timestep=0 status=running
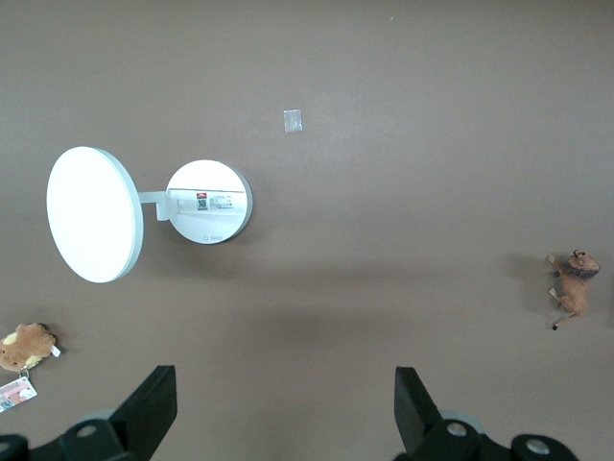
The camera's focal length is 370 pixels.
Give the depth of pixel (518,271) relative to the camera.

54.2 centimeters

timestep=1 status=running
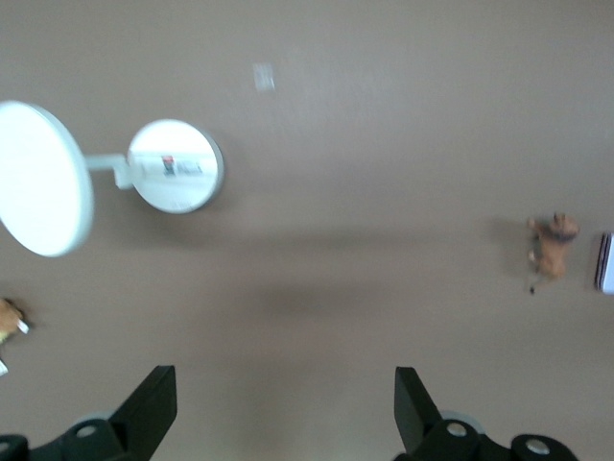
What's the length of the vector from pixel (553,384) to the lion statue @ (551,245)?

25.0 centimeters

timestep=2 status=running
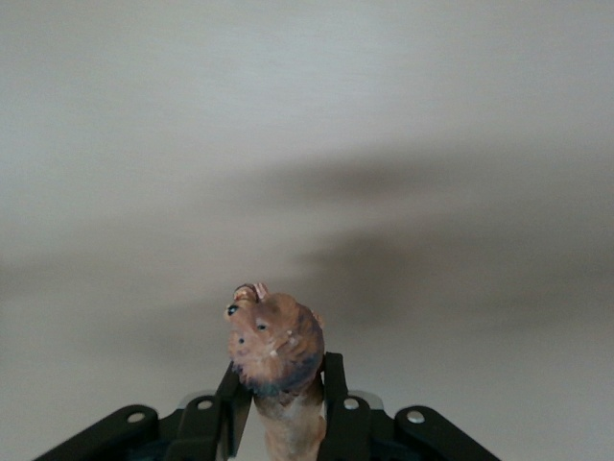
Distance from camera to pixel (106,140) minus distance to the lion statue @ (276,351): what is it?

13.4 centimeters

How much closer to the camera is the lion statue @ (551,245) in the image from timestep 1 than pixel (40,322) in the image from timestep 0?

9.6 centimeters

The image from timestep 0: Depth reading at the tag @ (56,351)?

57.8 centimeters

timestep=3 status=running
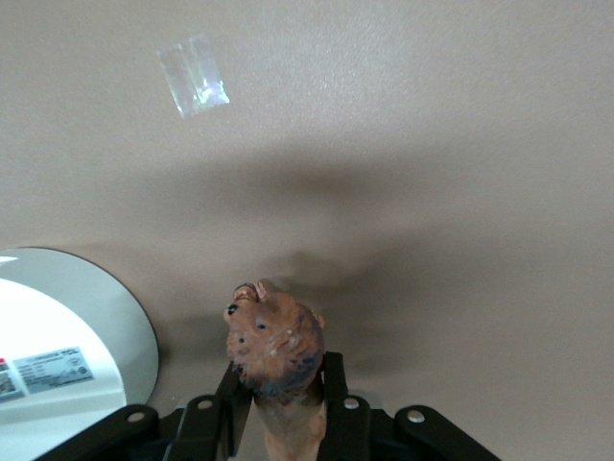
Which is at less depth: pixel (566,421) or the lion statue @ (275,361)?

The lion statue @ (275,361)

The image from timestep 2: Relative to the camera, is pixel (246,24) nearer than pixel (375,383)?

Yes

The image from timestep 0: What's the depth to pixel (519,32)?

50.1 centimeters

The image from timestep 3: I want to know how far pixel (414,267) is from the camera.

18.6 centimeters

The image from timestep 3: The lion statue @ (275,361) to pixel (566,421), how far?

19.0 centimeters

